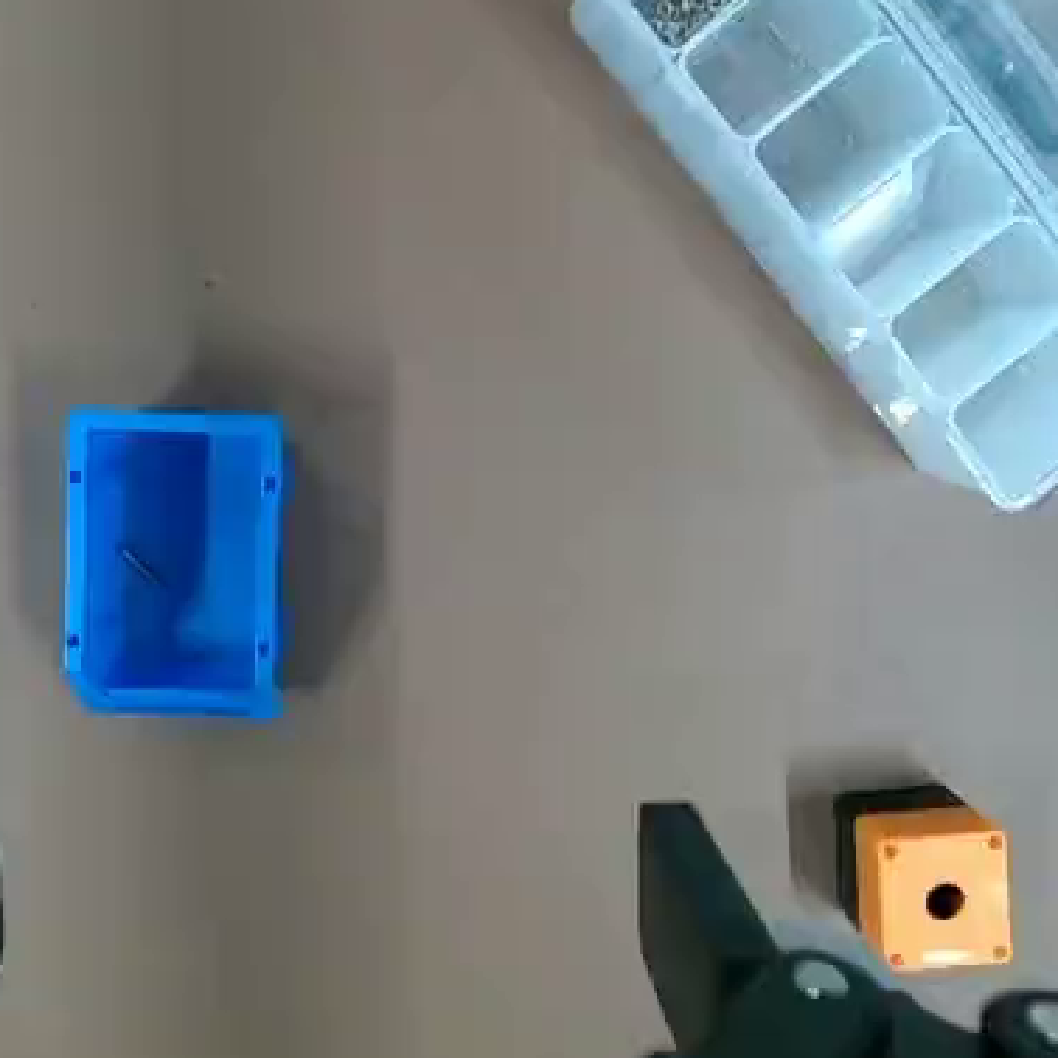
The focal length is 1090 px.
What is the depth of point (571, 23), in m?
0.618
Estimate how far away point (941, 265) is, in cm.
55.2
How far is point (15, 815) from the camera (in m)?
0.664
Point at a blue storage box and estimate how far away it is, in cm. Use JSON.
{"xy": [175, 495], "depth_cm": 64.5}
